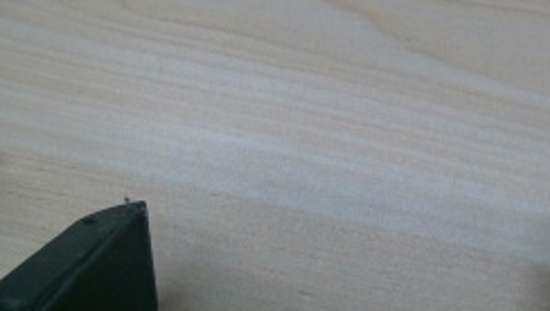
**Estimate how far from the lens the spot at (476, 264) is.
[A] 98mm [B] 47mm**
A

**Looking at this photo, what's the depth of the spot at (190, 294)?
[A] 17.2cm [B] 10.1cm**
B

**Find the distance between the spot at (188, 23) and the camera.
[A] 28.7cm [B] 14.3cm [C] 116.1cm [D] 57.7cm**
B

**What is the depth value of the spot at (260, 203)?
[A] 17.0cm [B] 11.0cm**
B

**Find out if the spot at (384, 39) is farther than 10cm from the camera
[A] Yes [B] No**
A

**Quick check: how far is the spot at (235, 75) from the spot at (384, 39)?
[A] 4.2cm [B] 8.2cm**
A

